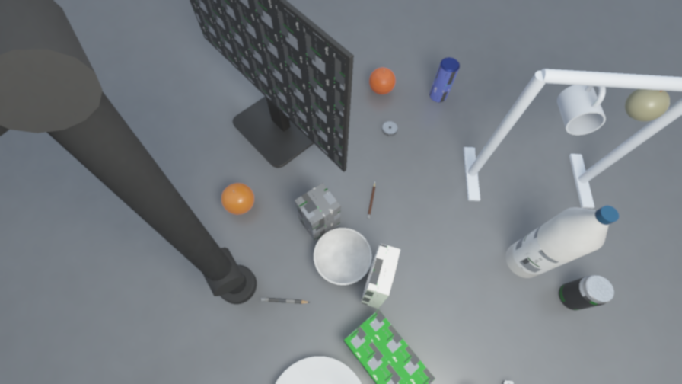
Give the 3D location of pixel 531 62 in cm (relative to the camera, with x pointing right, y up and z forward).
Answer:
(61.2, 41.4, 117.6)

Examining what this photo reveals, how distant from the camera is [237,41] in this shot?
834 mm

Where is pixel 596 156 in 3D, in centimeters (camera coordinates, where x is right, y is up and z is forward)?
(71.9, 10.0, 103.2)

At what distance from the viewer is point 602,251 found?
0.916 meters

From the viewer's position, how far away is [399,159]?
1.017m

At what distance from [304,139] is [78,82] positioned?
2.625ft

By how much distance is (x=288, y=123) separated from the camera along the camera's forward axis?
102.0cm

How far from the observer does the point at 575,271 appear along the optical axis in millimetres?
893

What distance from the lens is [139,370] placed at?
78.6 cm

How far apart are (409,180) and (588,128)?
1.357 feet

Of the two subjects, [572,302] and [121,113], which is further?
[121,113]

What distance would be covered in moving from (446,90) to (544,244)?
51.6 centimetres

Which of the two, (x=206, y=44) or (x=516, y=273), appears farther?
(x=206, y=44)

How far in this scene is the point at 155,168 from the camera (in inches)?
14.77

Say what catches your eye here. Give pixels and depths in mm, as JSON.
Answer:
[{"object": "box", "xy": [318, 211], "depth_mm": 813}, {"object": "bowl", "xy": [342, 256], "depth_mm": 895}, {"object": "monitor", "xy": [284, 76], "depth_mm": 753}, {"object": "pencil", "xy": [283, 300], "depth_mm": 844}]

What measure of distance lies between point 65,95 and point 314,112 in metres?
0.538

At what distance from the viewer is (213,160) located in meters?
1.006

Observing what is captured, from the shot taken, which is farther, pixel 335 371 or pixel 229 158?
pixel 229 158
